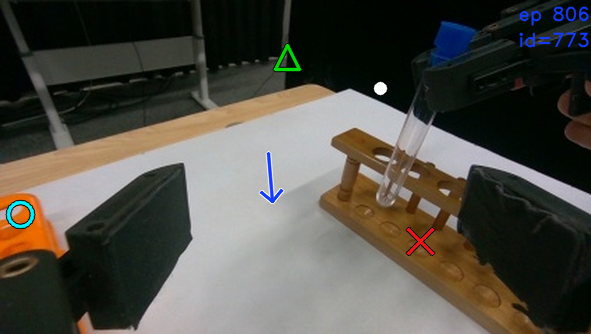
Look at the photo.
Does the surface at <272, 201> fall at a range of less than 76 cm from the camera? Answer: yes
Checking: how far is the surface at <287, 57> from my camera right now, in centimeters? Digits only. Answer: 151.9
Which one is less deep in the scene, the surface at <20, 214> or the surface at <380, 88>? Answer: surface at <20, 214>
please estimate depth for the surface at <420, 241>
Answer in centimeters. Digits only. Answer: 27.8
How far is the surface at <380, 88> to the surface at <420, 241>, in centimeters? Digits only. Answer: 101.1
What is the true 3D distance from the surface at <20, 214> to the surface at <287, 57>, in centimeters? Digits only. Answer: 143.6
